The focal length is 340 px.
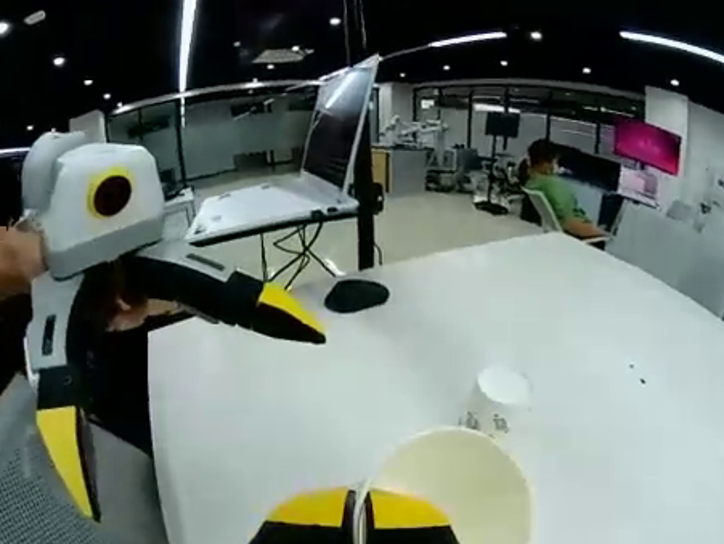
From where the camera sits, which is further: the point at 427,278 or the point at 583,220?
the point at 583,220

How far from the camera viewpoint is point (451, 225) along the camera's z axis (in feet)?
11.855

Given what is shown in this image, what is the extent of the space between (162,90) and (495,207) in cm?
567.6

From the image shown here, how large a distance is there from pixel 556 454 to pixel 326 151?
0.593 meters

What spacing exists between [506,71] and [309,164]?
17.294ft

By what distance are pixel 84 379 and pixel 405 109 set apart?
251.35 inches

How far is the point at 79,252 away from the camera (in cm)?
13.5

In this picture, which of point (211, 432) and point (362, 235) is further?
point (362, 235)

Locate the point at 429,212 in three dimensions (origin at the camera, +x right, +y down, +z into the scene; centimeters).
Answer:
(82.1, -74.2, 407.8)

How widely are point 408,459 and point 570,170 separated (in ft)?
16.082

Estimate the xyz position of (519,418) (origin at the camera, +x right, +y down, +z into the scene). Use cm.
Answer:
(13.2, 11.7, 24.1)

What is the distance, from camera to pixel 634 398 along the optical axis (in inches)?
12.93

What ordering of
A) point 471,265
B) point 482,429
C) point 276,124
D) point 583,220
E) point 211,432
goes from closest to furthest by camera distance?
point 482,429
point 211,432
point 471,265
point 583,220
point 276,124

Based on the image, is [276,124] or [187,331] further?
[276,124]

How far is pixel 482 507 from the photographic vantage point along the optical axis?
10.6cm

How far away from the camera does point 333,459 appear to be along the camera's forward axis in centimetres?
28.0

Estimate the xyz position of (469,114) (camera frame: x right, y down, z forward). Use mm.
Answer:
(1753, -2660, 5000)

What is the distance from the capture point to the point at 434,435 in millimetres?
114

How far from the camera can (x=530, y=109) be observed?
434.0cm

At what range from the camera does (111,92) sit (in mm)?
3824

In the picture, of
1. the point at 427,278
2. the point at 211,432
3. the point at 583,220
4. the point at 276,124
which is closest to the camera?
the point at 211,432

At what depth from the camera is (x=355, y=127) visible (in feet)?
1.584

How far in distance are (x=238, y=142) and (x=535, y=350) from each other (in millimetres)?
5862
